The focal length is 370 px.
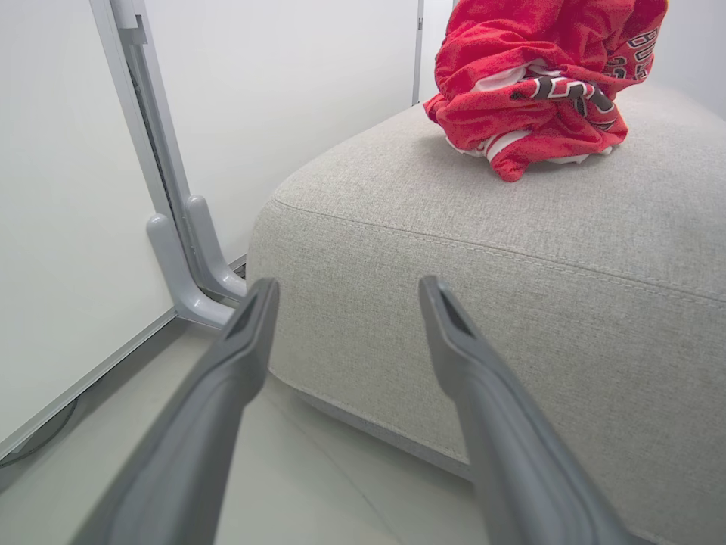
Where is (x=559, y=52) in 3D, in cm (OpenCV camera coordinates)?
(15.0, -16.8, 27.1)

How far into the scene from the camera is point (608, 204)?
0.274 metres

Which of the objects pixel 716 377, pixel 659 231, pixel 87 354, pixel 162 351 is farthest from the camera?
pixel 162 351

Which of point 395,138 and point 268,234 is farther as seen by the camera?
point 395,138

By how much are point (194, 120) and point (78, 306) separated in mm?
323

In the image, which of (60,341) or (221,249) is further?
(221,249)

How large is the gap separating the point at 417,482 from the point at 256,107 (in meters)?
0.675

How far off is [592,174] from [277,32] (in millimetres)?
645

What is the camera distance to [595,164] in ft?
1.052

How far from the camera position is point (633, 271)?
0.238 metres

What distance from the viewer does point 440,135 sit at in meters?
0.417

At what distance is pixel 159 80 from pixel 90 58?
9.6 cm

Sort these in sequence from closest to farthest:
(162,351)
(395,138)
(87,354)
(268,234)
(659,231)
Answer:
(659,231) < (268,234) < (395,138) < (87,354) < (162,351)

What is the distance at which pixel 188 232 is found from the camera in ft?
2.049

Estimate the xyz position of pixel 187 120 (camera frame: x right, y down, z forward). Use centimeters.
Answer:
(-27.4, -23.7, 56.1)

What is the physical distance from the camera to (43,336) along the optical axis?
0.444 meters

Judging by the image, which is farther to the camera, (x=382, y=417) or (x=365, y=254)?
(x=382, y=417)

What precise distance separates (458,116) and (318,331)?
0.233 meters

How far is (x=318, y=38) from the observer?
0.801 meters

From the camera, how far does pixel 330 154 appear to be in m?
0.442

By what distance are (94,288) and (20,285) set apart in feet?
0.288

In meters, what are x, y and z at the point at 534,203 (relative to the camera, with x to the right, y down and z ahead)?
(0.134, -0.054, 0.287)

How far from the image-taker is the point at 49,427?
1.694 feet
